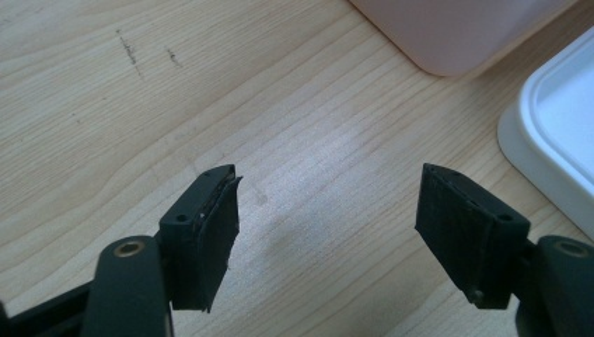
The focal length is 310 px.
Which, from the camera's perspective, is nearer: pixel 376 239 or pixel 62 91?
pixel 376 239

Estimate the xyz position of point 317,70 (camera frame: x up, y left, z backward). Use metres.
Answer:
(0.054, -0.011, -0.168)

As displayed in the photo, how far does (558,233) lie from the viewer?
13.7cm

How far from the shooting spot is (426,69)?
159 mm

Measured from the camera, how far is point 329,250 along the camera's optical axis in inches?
5.55

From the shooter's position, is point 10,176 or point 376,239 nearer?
point 376,239

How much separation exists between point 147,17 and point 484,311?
23.8 centimetres

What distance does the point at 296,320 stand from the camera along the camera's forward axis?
13.3 cm

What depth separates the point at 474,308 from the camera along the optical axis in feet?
0.428

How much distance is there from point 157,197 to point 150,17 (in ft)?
0.374

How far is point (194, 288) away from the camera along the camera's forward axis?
72 mm

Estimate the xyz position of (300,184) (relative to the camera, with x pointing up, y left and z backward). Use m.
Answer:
(-0.008, -0.002, -0.151)

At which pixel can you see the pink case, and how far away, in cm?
[456,35], 13.6 cm

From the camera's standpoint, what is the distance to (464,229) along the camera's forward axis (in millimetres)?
77

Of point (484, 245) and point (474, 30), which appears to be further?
point (474, 30)

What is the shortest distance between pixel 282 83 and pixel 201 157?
5.9cm

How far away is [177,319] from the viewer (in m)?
0.136

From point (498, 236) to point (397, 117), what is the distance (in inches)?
3.93
